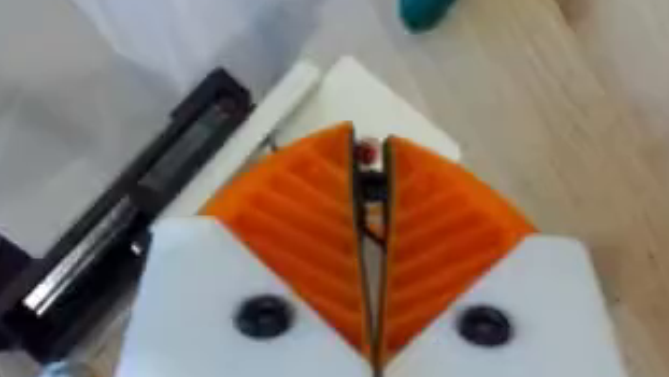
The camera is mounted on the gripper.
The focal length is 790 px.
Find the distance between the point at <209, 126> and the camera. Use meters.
0.244 m
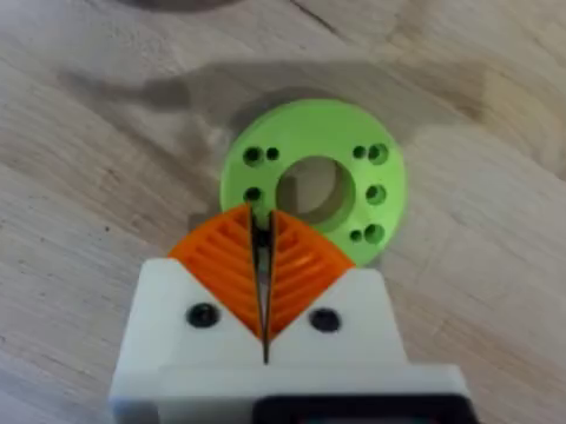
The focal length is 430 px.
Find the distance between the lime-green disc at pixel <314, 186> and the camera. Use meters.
0.216 m
